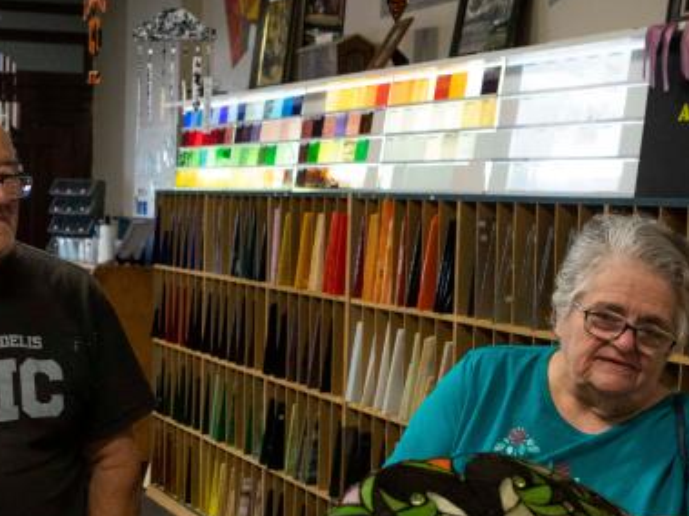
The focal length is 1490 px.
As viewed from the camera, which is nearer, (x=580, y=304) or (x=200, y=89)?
(x=580, y=304)

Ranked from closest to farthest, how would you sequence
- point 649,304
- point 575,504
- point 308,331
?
point 575,504, point 649,304, point 308,331

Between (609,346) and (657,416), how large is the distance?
0.47 feet

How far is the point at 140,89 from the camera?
937cm

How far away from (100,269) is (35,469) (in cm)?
575

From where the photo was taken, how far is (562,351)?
2361mm

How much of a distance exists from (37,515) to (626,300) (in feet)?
3.42

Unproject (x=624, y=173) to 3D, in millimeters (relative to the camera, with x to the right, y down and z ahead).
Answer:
(801, -240, 4310)

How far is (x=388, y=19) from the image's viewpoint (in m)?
6.50

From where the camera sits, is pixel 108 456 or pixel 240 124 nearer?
pixel 108 456

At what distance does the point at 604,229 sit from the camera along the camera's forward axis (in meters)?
2.37

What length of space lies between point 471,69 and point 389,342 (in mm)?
1062

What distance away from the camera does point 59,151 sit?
35.4ft

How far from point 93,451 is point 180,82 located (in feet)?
20.1

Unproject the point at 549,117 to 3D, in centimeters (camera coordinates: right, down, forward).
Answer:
(64, -44, 472)

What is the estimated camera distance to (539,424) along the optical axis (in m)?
2.30

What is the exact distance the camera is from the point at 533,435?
229 cm

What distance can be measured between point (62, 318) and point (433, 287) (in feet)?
9.29

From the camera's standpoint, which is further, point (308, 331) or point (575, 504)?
point (308, 331)

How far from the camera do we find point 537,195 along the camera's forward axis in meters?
4.71

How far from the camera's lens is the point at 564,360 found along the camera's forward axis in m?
2.35

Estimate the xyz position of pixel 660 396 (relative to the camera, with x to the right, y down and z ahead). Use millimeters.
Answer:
(490, 216, 2315)

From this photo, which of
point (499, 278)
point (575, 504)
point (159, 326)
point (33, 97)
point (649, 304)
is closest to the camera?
point (575, 504)
